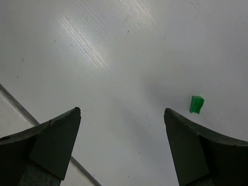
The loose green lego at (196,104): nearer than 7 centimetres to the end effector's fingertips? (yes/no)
no
